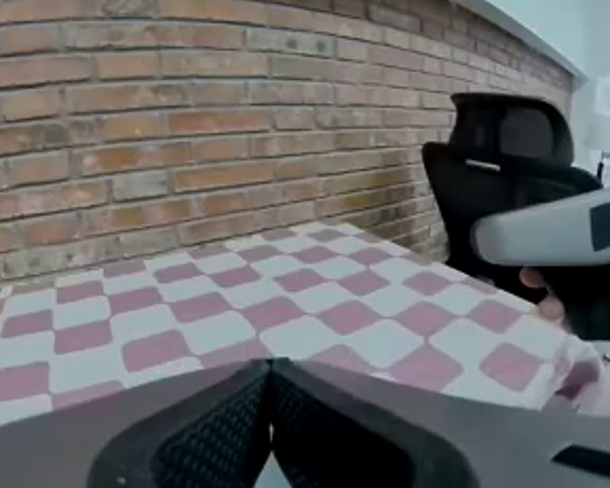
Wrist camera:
Q1. whether point column 435, row 53 is farther from the viewer than point column 505, row 125
A1. Yes.

Q2. What is the distance between the camera and the brick wall seen at column 13, row 127? Use a full sentence.
A2. The distance from the camera to the brick wall seen at column 13, row 127 is 395 mm.

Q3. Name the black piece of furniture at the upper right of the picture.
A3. an office chair

Q4. Depth check: is point column 380, row 15 in front of point column 484, row 55 from the camera's point of view?
A4. Yes.

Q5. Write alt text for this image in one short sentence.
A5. A wrist-camera view of a pink and white checkered tabletop beside a brick wall, with a black chair to the right.

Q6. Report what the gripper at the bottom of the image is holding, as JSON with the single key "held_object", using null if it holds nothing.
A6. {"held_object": null}

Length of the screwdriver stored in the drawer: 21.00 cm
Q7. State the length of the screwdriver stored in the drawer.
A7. 21.00 cm

